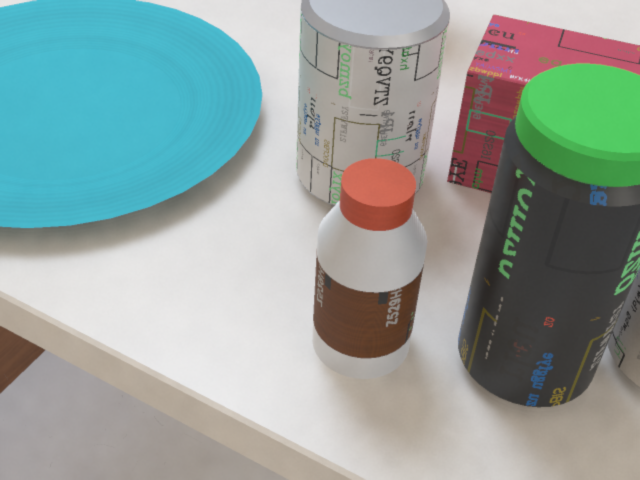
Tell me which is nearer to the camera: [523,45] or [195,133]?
[523,45]

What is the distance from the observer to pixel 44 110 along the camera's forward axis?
533 millimetres

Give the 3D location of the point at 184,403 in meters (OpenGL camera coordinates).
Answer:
(-0.062, -0.075, -0.401)

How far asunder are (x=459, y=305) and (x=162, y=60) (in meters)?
0.267

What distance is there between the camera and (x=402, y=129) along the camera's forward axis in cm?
44.5

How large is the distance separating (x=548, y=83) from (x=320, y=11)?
5.51 inches

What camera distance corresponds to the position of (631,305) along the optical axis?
15.24 inches

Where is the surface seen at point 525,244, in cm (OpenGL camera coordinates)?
(7.7, -0.2, -33.1)

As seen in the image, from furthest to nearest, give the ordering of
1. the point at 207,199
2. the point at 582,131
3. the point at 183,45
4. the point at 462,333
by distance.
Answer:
1. the point at 183,45
2. the point at 207,199
3. the point at 462,333
4. the point at 582,131

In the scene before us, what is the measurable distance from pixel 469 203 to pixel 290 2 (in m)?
0.244

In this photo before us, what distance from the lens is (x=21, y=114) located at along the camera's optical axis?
1.736 feet

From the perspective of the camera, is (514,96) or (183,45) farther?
(183,45)

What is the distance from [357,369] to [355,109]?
0.128m

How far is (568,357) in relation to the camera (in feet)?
1.192

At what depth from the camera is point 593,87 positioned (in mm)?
322

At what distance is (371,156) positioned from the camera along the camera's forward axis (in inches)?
17.81

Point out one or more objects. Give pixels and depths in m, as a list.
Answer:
- jar [557,237]: 0.320 m
- can [366,86]: 0.423 m

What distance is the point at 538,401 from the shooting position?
0.384m
